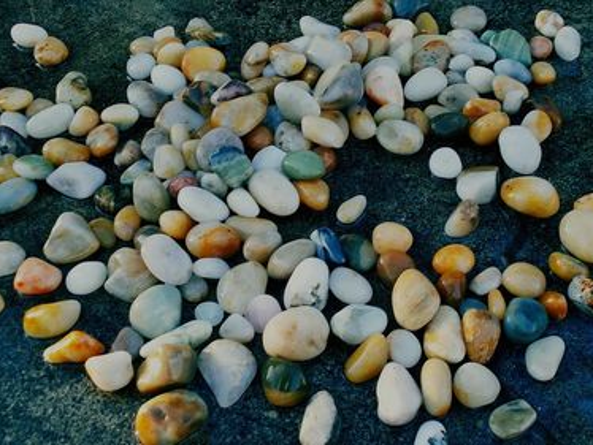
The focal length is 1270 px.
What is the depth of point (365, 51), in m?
0.850
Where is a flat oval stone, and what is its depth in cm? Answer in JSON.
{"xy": [227, 369], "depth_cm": 67.9}
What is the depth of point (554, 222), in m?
0.769
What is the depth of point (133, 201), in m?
0.764
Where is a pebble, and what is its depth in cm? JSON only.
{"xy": [170, 418], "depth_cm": 65.4}
